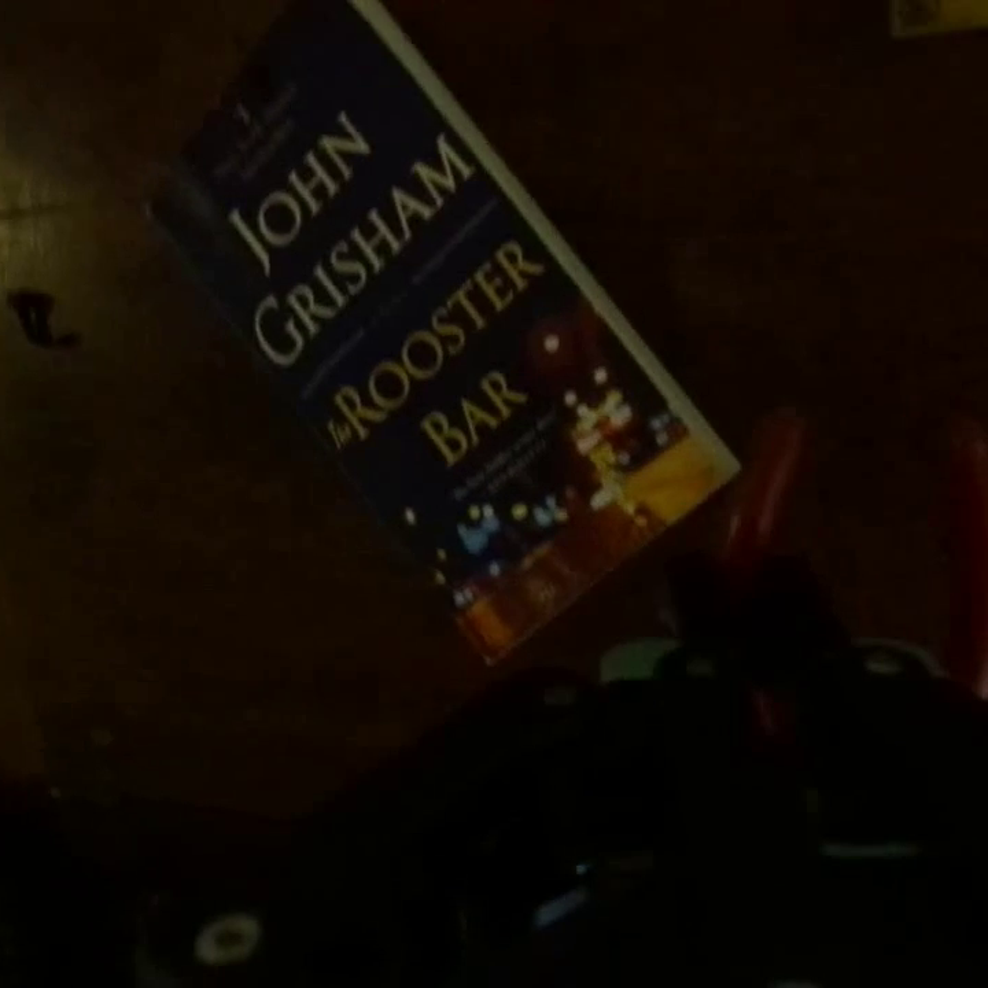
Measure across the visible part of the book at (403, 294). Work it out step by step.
Actual size: about 19.4 cm
Edges: (236, 79), (615, 566)
Size in the image = sqrt((615 - 236)^2 + (566 - 79)^2) = 617 px
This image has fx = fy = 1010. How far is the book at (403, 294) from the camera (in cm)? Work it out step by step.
Distance = focal length * actual size / size in the image = 1010 * 19.4 / 617 = 31.8 cm
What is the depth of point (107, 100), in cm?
36.7
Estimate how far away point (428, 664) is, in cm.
37.1
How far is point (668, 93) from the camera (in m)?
0.296
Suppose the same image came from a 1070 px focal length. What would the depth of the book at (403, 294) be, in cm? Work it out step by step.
Distance = focal length * actual size / size in the image = 1070 * 19.4 / 617 = 33.6 cm
